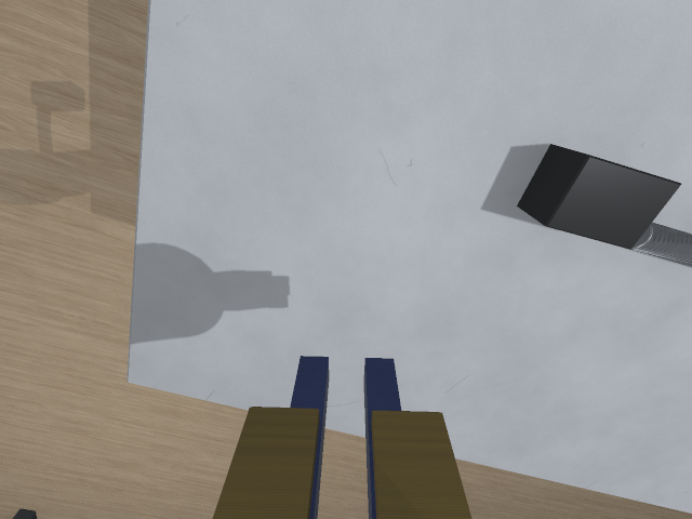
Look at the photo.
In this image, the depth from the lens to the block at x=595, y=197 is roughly 138mm.
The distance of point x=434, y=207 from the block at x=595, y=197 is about 69mm.
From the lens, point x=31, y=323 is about 1072mm away.
